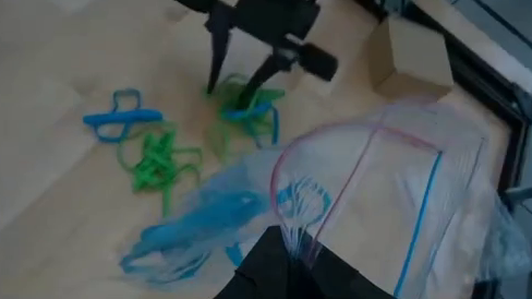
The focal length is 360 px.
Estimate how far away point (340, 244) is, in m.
0.416
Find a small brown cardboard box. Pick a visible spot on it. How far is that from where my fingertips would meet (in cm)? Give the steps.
Where the fingertips would meet: pixel (283, 239), depth ≈ 10.9 cm
Small brown cardboard box: pixel (409, 57), depth ≈ 50.5 cm
Ahead = object depth - fingertip depth = 50.5 - 10.9 = 39.6 cm
Right of the fingertips ≈ 22.0 cm
Down from the fingertips ≈ -19.2 cm
Distance = √(ahead² + right² + down²) = √(39.6² + 22.0² + (-19.2)²) = 49.2 cm
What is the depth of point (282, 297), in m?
0.063
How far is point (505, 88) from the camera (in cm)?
61.9
